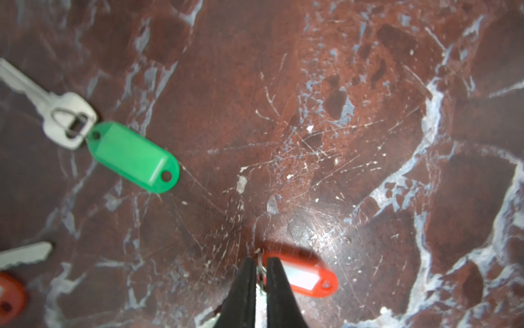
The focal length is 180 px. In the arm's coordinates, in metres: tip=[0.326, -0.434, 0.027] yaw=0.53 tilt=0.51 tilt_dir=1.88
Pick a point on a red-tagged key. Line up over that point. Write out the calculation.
Red-tagged key: at (303, 277)
Going straight down, the gripper lands at: (258, 255)
Error right in the picture ≈ 0.024 m
Error up in the picture ≈ -0.010 m
Picture right, in the arm's axes = (cos(yaw), sin(yaw)) = (cos(0.53), sin(0.53)) = (0.863, 0.506)
Picture up, in the arm's axes = (-sin(yaw), cos(yaw)) = (-0.506, 0.863)
Move = error right · picture right + error up · picture up = 0.024 · (0.863, 0.506) + (-0.010) · (-0.506, 0.863) = (0.026, 0.004) m
Target = tip + move = (0.326, -0.434) + (0.026, 0.004) = (0.352, -0.430) m
Distance to move = √(0.026² + 0.004²) = 0.026 m
Lined up already (within 0.02 m)? 0.026 ≥ 0.02, so no
